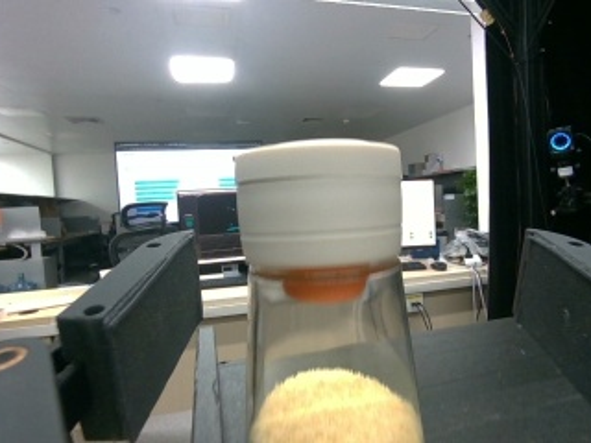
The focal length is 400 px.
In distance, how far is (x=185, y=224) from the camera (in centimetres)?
172.5

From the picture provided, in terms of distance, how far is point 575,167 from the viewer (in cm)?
100.0

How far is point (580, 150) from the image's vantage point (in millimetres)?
990

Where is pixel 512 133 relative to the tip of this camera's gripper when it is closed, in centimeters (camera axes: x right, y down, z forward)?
(57.9, -25.0, 94.6)

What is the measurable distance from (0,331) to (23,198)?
4.561m

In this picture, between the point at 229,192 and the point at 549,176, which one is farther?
the point at 229,192

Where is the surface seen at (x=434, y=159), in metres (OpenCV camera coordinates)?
(1.725, -0.763, 4.836)

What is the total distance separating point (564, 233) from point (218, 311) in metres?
1.020

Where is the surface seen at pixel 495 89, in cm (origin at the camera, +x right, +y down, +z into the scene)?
(54.0, -35.6, 103.8)

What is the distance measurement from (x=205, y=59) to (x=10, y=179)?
10.508ft

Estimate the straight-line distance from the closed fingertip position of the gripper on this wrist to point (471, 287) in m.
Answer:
1.499

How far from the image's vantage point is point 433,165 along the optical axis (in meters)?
4.860

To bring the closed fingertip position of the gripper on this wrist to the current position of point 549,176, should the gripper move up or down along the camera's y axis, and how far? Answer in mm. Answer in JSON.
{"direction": "up", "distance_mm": 131}

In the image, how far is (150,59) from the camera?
3.443m

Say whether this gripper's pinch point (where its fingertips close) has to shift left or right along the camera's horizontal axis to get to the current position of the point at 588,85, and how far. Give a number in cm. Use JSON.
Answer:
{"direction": "right", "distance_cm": 72.0}

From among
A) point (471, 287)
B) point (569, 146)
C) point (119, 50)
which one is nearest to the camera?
point (569, 146)

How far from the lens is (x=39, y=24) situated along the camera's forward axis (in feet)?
9.778

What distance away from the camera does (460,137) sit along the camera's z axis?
4.508 m

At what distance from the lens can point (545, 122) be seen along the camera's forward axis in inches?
40.29

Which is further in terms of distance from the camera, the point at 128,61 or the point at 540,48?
the point at 128,61

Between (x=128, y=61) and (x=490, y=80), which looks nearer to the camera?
(x=490, y=80)

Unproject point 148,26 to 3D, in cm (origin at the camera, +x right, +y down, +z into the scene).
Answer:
(-105.6, -141.0, 298.3)

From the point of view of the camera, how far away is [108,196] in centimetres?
557.6

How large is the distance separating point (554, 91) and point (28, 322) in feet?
5.420

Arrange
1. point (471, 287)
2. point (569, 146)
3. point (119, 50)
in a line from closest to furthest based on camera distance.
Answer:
1. point (569, 146)
2. point (471, 287)
3. point (119, 50)

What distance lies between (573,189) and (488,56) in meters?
0.421

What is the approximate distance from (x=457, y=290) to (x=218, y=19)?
2481 mm
